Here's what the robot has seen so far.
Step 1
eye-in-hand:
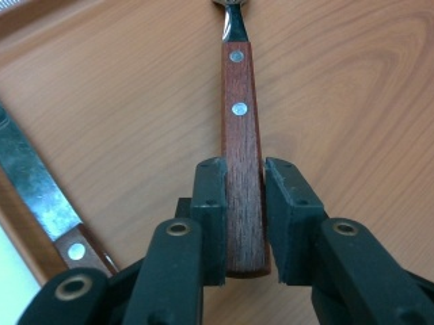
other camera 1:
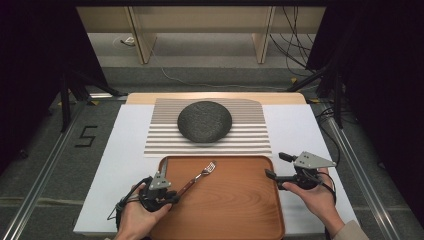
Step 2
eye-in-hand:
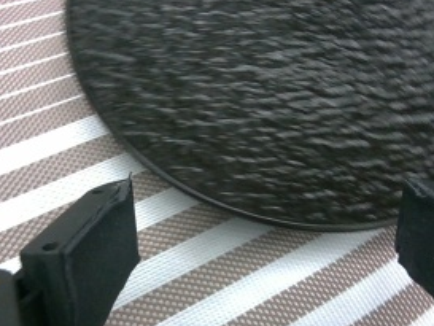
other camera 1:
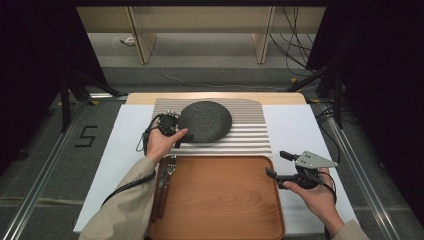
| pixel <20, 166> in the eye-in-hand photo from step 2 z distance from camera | 146 mm. |
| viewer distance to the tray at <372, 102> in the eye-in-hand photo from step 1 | 159 mm. |
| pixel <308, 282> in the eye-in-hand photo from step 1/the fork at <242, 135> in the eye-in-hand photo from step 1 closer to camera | Pixel <308, 282> in the eye-in-hand photo from step 1. |
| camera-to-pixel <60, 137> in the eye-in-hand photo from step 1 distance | 135 mm. |
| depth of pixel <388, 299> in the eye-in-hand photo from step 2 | 131 mm. |
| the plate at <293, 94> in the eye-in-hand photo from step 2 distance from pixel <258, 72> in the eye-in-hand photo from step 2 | 19 mm. |
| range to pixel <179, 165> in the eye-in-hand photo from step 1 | 135 mm. |
